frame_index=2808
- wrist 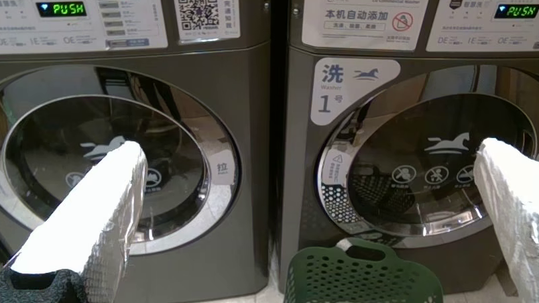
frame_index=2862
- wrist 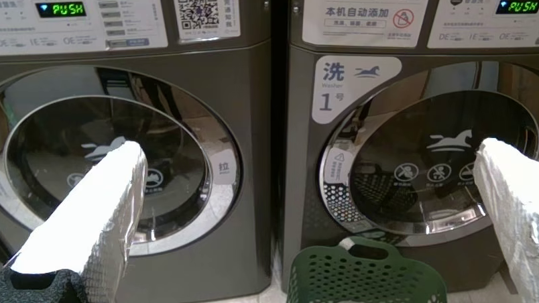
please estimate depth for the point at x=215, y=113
84.4 centimeters

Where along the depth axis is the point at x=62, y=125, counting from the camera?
83.4 centimeters

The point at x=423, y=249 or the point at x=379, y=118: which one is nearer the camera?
the point at x=379, y=118

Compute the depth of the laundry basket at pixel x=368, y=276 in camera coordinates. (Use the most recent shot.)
114.7 centimeters

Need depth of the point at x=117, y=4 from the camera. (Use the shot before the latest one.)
67.1 centimeters

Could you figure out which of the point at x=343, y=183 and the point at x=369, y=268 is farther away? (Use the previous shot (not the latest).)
the point at x=369, y=268

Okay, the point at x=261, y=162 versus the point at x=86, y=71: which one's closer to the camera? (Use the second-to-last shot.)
the point at x=86, y=71

